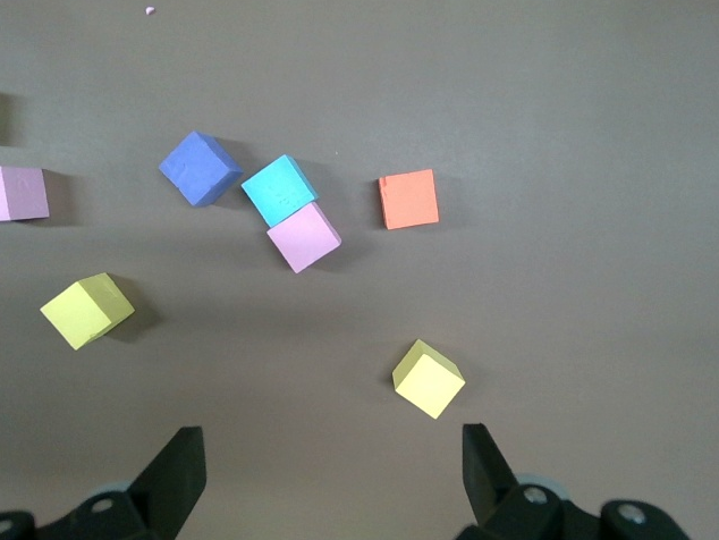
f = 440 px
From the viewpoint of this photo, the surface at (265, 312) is 0.575 m away.
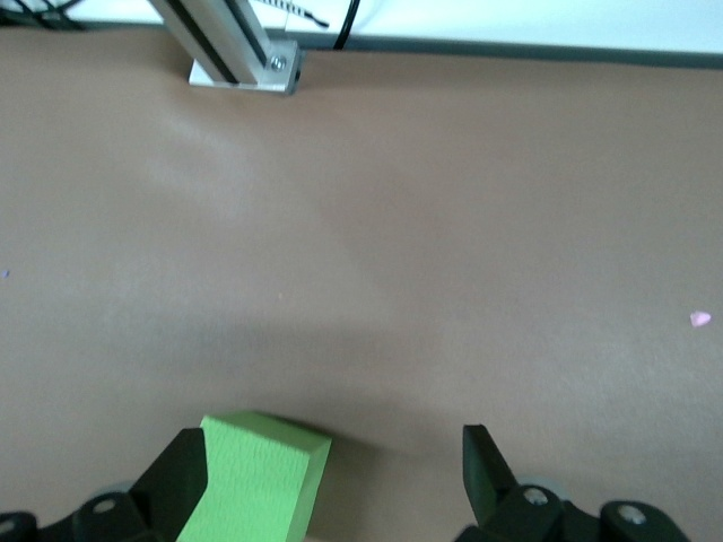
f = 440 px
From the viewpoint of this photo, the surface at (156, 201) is 0.320 m away.
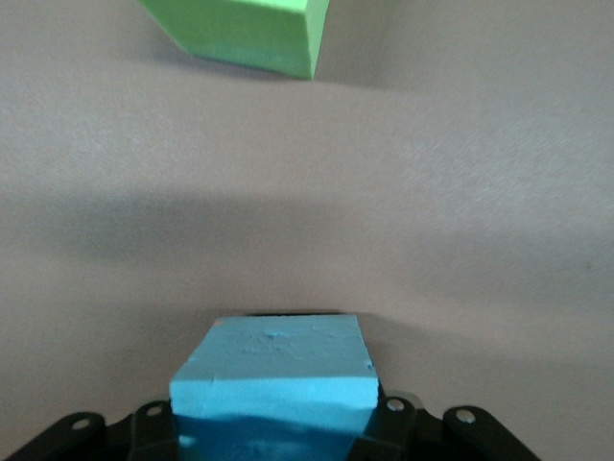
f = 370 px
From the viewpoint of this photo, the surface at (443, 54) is 0.162 m away.
